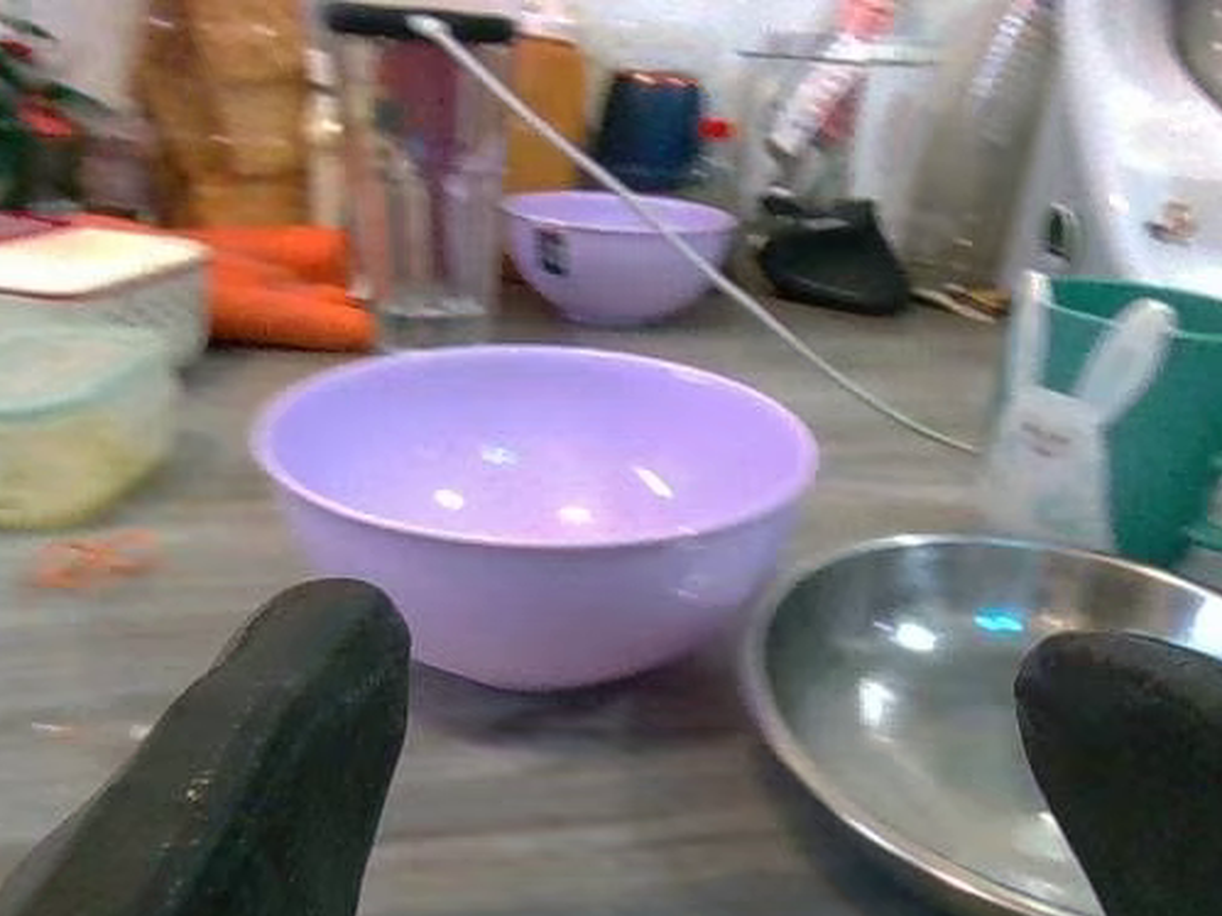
The lilac bowl at [530, 488] lies at roughly 31.1 centimeters from the camera.
From the image, the width of the lilac bowl at [530, 488] is estimated at 11.8 centimeters.
